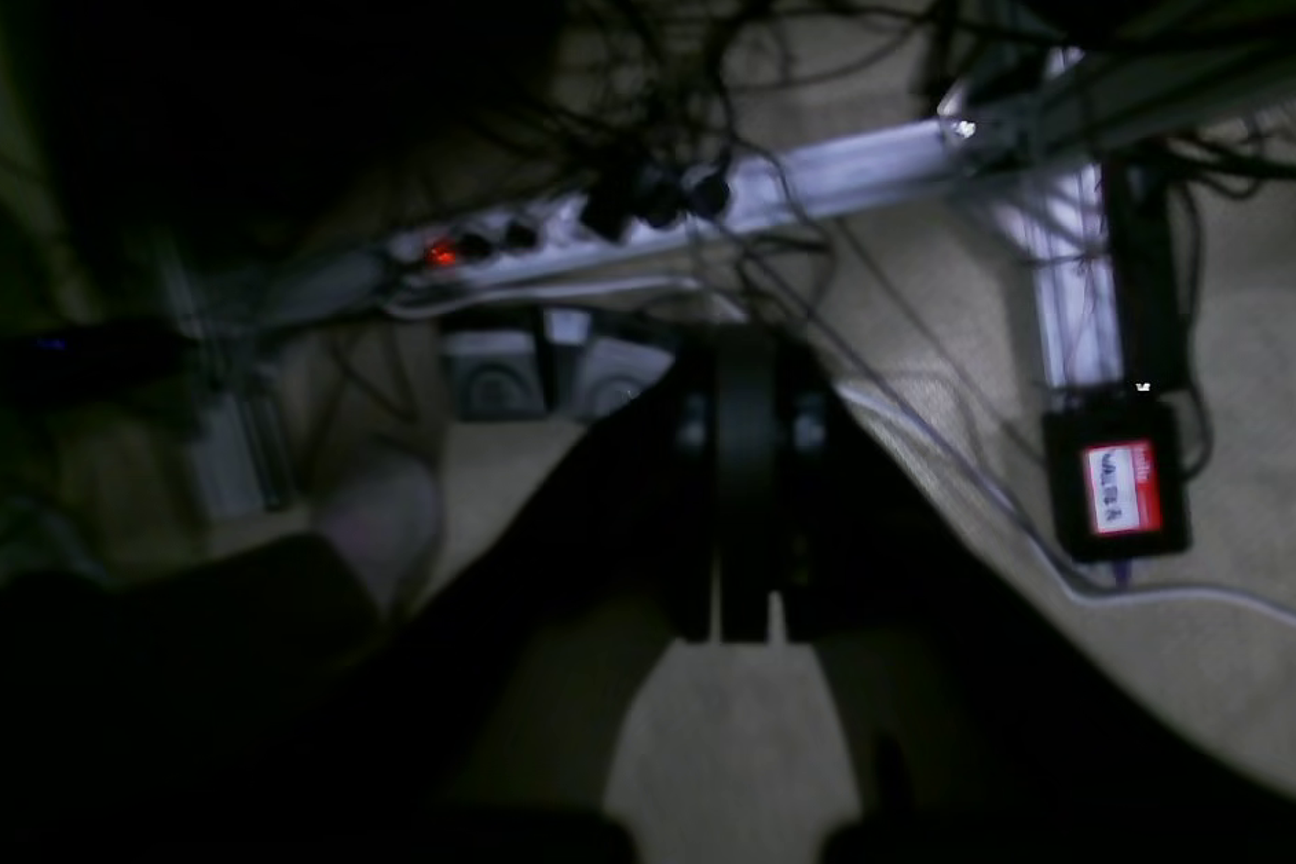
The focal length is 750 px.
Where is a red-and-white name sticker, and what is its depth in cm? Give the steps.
Pixel: (1120, 462)
Edge pixels: (1116, 443), (1128, 533)
Apparent size = sqrt((1128 - 1116)**2 + (533 - 443)**2) = 91 px
Physical size ~ 7.8 cm
Depth = focal length * physical size / apparent size = 750 * 7.8 / 91 = 64.3 cm
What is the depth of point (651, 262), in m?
0.704
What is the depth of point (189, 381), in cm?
70.5
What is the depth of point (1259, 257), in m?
0.715
